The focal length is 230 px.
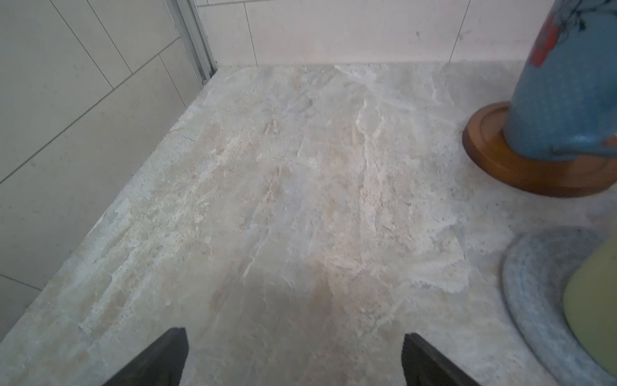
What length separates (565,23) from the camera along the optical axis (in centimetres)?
15.7

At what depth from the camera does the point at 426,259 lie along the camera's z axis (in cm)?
17.2

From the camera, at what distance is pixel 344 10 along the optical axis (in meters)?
0.357

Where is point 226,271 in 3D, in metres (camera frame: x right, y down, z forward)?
(-0.064, 0.057, 0.177)

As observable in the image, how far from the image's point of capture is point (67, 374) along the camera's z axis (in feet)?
0.461

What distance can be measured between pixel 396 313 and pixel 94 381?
0.648 ft

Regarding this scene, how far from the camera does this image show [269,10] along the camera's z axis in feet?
1.223

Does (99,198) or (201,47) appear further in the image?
(201,47)

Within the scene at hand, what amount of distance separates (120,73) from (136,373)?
36.4 cm

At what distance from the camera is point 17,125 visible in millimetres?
211

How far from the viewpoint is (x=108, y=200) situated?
29.5cm

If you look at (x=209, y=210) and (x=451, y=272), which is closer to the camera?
(x=451, y=272)

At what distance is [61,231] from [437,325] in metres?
0.371

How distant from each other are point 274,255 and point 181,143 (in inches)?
7.64

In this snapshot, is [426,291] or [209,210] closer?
[426,291]

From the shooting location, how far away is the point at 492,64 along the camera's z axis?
326mm

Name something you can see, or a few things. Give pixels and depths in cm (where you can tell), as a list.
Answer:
- brown wooden coaster [508, 164]: 20.7 cm
- yellow-green cup [610, 294]
- blue cup [581, 73]

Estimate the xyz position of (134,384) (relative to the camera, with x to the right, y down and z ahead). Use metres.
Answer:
(-0.049, 0.050, 0.060)
